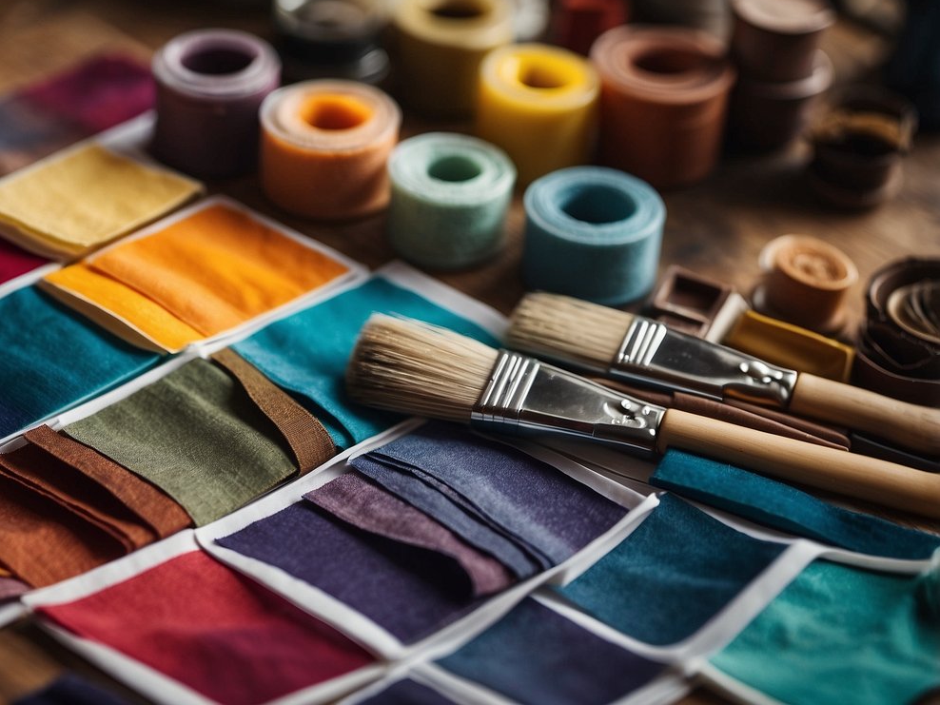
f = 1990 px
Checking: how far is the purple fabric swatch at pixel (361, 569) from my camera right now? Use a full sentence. The z-distance from the camera to the purple fabric swatch at pixel (361, 569) is 64.3 centimeters.
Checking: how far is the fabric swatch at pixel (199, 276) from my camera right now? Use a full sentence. The z-distance from the camera to the fabric swatch at pixel (199, 276) is 74.9 centimeters.
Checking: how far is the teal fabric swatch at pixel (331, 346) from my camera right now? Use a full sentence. The z-distance from the camera to the teal fabric swatch at pixel (331, 346) is 72.4 centimeters.
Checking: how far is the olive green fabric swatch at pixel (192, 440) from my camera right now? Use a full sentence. The z-distance from the camera to the olive green fabric swatch at pixel (192, 440) is 68.3 centimeters.
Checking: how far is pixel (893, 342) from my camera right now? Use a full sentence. The z-distance from the camera to pixel (893, 342) is 69.8 centimeters.
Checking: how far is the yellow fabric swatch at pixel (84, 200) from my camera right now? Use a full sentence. The z-distance from the camera to the yellow fabric swatch at pixel (84, 200) is 78.2 centimeters.
